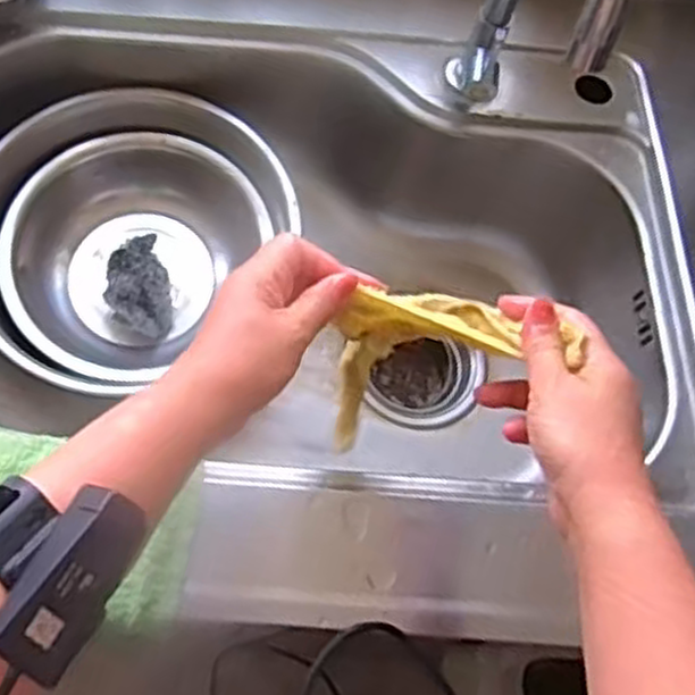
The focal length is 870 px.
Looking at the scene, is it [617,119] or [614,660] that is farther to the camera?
[617,119]

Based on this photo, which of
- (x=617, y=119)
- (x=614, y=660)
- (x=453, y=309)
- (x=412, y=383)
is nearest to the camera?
(x=614, y=660)

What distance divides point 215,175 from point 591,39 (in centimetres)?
43.2

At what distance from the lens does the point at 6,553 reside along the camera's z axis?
0.36 meters

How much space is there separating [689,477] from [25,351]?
0.54 metres

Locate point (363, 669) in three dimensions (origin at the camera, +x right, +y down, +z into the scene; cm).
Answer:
(1.2, 43.8, 133.7)

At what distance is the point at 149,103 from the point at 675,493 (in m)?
0.55

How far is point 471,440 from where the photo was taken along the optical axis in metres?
0.85

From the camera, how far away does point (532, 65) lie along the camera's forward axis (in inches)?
33.27

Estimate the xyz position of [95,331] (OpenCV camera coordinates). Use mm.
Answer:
(-257, -19, 868)

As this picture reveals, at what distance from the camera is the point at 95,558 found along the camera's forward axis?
0.34 m

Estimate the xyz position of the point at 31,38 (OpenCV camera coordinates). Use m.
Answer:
(-0.297, -0.291, 0.750)

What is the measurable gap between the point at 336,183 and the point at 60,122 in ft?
1.01

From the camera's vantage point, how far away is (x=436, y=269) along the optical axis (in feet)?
3.13

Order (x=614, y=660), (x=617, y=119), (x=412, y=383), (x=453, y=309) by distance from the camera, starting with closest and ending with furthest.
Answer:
1. (x=614, y=660)
2. (x=453, y=309)
3. (x=617, y=119)
4. (x=412, y=383)

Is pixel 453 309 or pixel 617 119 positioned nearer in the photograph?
pixel 453 309

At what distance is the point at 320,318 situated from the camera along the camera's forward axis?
19.08 inches

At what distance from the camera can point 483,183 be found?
2.839ft

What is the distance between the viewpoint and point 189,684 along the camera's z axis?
1.29 m

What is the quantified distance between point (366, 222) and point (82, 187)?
321 millimetres

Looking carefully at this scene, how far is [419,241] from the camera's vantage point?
0.95m

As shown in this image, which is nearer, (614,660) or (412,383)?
(614,660)

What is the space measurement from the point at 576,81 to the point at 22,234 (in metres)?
0.54
